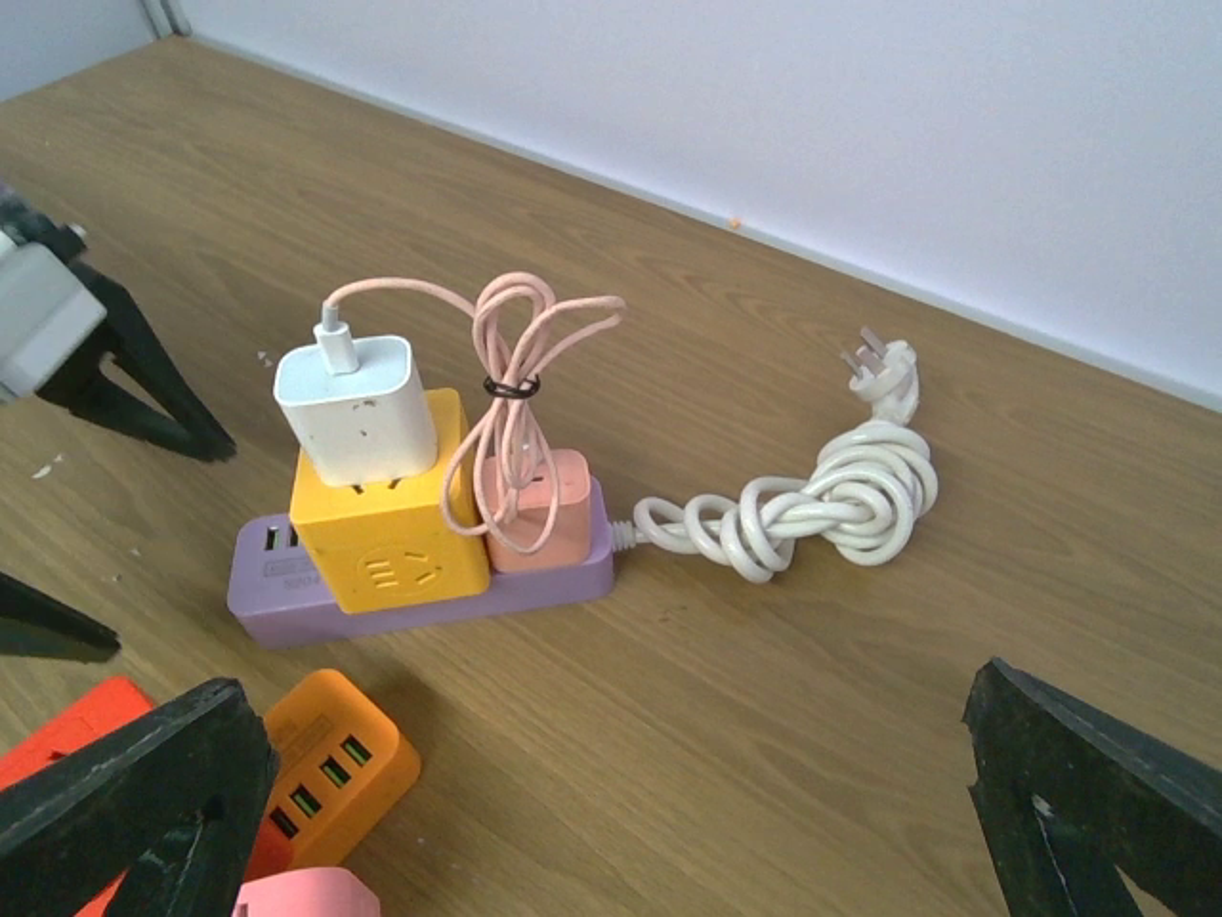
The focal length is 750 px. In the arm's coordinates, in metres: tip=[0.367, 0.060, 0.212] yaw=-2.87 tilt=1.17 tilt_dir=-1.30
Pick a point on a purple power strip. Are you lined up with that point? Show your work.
Purple power strip: at (281, 602)
Going straight down, the gripper lands: below the image
Gap right in the image ≈ -0.134 m
Gap up in the image ≈ 0.115 m
Image right, in the arm's axes = (cos(yaw), sin(yaw)) = (cos(-2.87), sin(-2.87)) = (-0.963, -0.268)
Image up, in the arm's axes = (-sin(yaw), cos(yaw)) = (0.268, -0.963)
Move = gap right · image right + gap up · image up = -0.134 · (-0.963, -0.268) + 0.115 · (0.268, -0.963) = (0.160, -0.075) m
Target = tip + move = (0.367, 0.060) + (0.160, -0.075) = (0.527, -0.015) m
Length of the move = √(0.160² + (-0.075)²) = 0.177 m
Lined up (within 0.02 m)? 0.177 ≥ 0.02, so no
